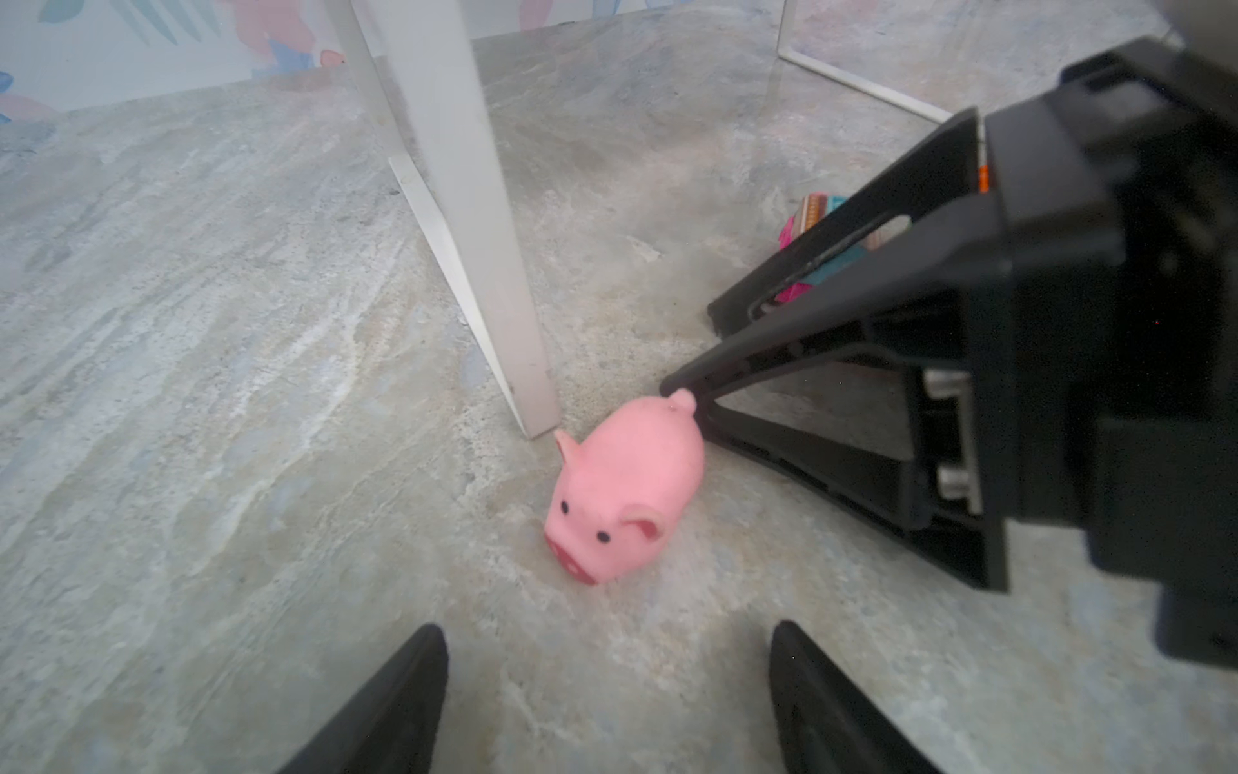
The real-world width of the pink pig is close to forty-one millimetres.
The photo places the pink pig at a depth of one hundred millimetres.
